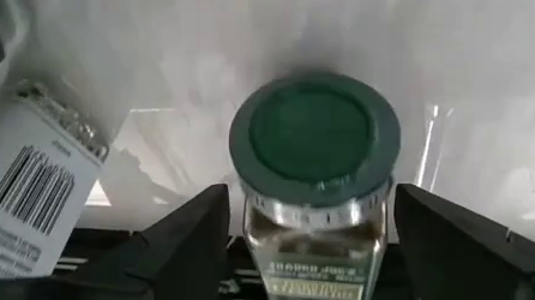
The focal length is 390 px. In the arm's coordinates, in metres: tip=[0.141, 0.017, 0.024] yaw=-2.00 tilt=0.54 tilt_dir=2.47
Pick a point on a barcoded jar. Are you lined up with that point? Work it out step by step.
Barcoded jar: at (2, 192)
Going straight down, the gripper lands at: (317, 198)
Offset right in the image ~ -0.096 m
Offset up in the image ~ -0.007 m
Image right, in the arm's axes = (cos(yaw), sin(yaw)) = (cos(-2.00), sin(-2.00)) = (-0.416, -0.909)
Image up, in the arm's axes = (-sin(yaw), cos(yaw)) = (0.909, -0.416)
Move = offset right * image right + offset up * image up = -0.096 * (-0.416, -0.909) + (-0.007) * (0.909, -0.416) = (0.034, 0.090) m
New position = tip + move = (0.141, 0.017) + (0.034, 0.090) = (0.175, 0.107) m
Length of the move = sqrt(0.034**2 + 0.090**2) = 0.096 m
Lined up (within 0.02 m)? 0.096 >= 0.02, so no
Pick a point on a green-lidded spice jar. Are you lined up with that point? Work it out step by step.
Green-lidded spice jar: at (317, 186)
Going straight down, the gripper lands at: (317, 198)
Offset right in the image ~ -0.001 m
Offset up in the image ~ 0.019 m
Image right, in the arm's axes = (cos(yaw), sin(yaw)) = (cos(-2.00), sin(-2.00)) = (-0.416, -0.909)
Image up, in the arm's axes = (-sin(yaw), cos(yaw)) = (0.909, -0.416)
Move = offset right * image right + offset up * image up = -0.001 * (-0.416, -0.909) + 0.019 * (0.909, -0.416) = (0.018, -0.007) m
New position = tip + move = (0.141, 0.017) + (0.018, -0.007) = (0.159, 0.010) m
Length of the move = sqrt(0.018**2 + (-0.007)**2) = 0.019 m
Lined up (within 0.02 m)? 0.019 < 0.02, so yes
